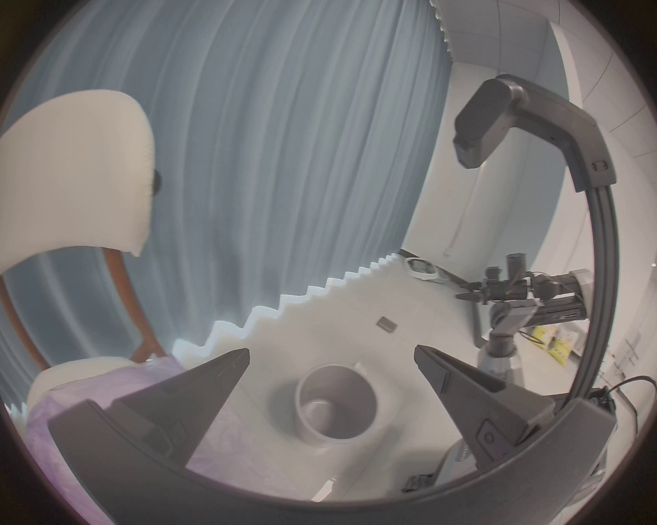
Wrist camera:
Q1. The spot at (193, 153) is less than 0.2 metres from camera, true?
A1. no

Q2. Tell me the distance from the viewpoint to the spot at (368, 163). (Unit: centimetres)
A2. 95.4 centimetres

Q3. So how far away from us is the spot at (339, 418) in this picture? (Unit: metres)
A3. 0.512 metres

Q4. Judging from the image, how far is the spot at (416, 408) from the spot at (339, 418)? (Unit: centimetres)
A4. 35.5 centimetres

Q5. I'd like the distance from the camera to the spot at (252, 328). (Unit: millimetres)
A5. 805 millimetres

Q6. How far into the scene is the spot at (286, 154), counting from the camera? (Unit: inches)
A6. 23.7 inches

